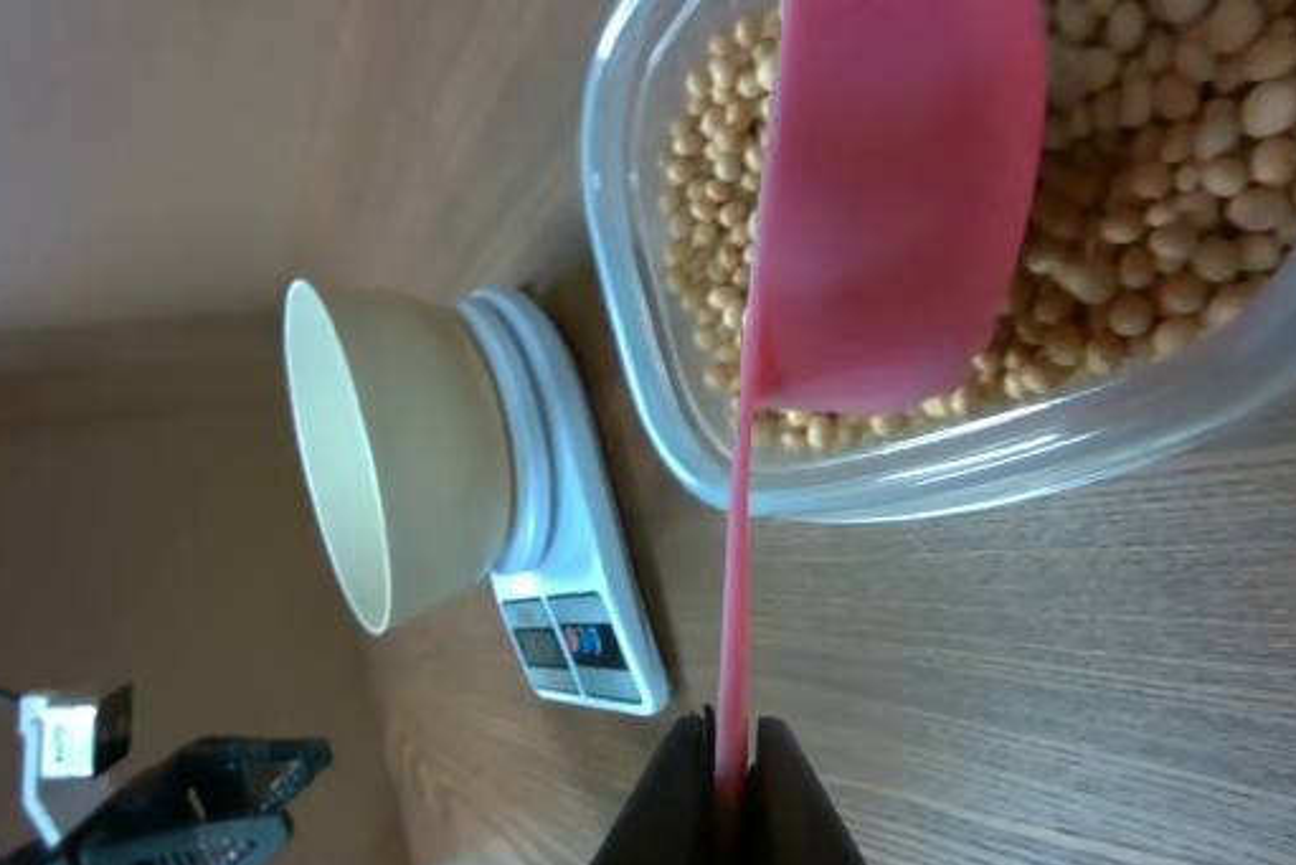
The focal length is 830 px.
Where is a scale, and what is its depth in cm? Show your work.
Position in the image: (564, 574)
Edge pixels: (480, 290), (602, 709)
Span in the image = √((602 - 480)² + (709 - 290)²) = 436 px
True span ≈ 21.2 cm
Depth = focal length × true span / span in the image = 830 × 21.2 / 436 = 40.4 cm
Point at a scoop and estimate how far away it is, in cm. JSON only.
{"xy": [906, 128], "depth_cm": 10.3}
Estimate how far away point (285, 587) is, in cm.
106.2
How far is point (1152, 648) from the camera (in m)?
0.183
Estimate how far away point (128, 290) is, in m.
0.920
